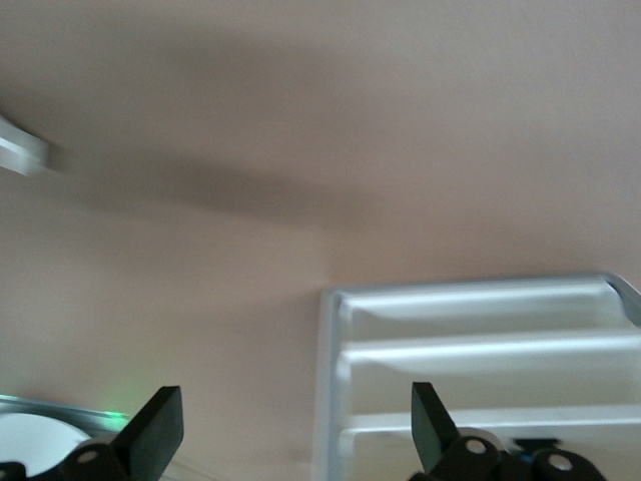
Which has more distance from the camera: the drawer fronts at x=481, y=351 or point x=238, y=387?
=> point x=238, y=387
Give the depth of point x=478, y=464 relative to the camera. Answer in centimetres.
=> about 9.6 cm
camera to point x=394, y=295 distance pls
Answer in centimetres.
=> about 37.5 cm
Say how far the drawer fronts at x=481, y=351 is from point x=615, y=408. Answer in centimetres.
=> about 8.9 cm
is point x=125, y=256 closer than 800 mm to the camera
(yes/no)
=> yes
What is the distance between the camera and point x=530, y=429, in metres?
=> about 0.256 m
